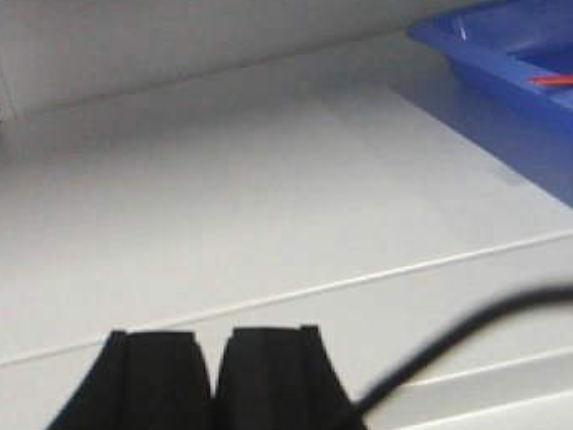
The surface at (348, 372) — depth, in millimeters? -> The surface at (348, 372) sits about 203 millimeters away.
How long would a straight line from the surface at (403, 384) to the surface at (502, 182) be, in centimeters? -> approx 11.6 centimeters
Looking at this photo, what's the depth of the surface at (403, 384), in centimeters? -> I'd estimate 19.9 centimeters.
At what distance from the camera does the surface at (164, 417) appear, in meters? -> Looks like 0.091 meters.
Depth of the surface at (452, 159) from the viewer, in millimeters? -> 319 millimeters from the camera.
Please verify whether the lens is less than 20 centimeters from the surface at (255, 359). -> yes
